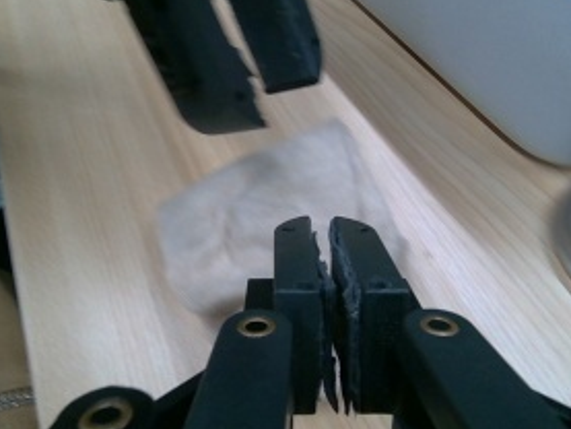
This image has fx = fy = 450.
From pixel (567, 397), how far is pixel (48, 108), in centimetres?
27.5 centimetres
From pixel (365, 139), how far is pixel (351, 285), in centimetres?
15.6 centimetres
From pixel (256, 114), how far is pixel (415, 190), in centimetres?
10.2 centimetres
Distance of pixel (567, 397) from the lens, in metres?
0.148 metres
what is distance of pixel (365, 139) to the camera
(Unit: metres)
0.215 metres
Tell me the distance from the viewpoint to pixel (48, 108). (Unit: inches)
9.8 inches
